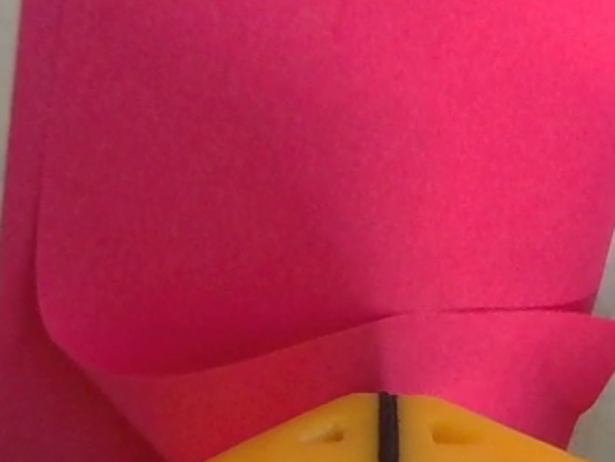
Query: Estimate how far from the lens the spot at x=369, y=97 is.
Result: approximately 8.1cm
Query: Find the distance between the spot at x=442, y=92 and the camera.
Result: approximately 8.7cm
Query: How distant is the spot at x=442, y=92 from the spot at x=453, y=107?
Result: approximately 0.3cm
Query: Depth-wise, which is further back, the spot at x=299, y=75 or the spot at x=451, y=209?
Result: the spot at x=451, y=209
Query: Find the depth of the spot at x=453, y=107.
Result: approximately 8.9cm
